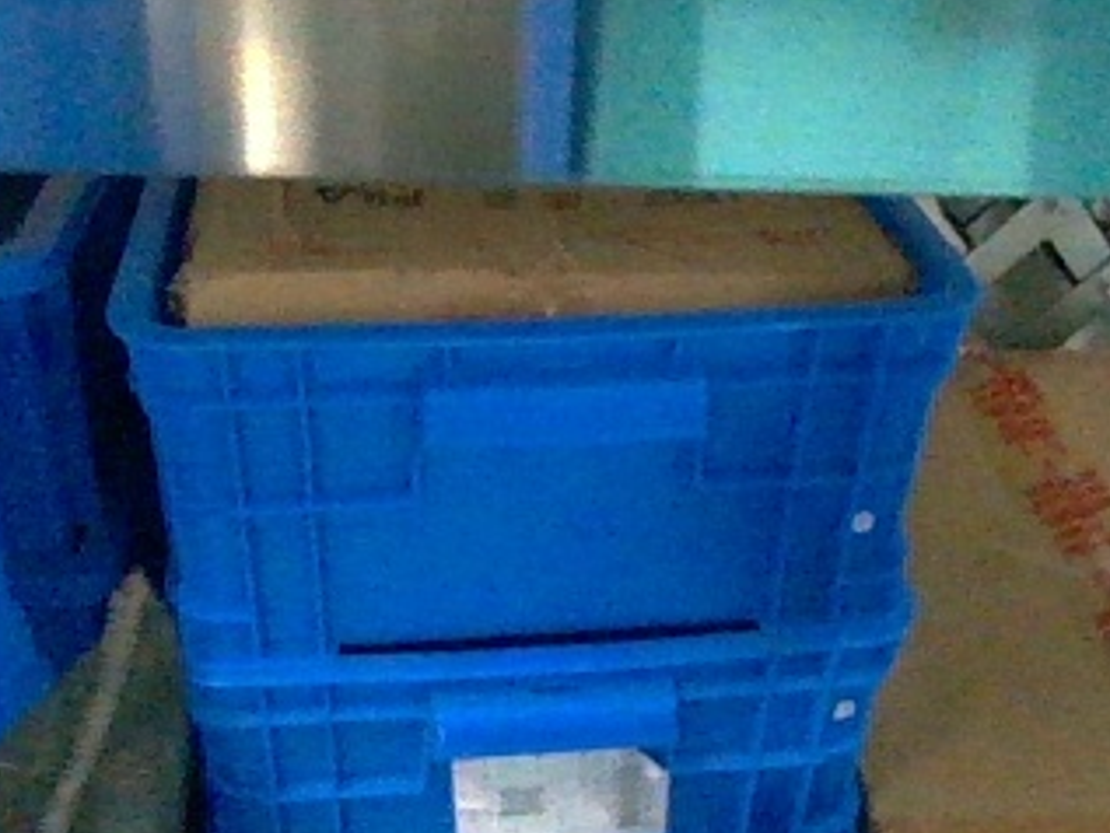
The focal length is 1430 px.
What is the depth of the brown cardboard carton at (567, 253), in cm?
55.9
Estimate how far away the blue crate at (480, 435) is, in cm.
54.9
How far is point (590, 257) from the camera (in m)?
0.561
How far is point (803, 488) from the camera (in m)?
0.566
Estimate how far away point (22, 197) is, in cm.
61.5
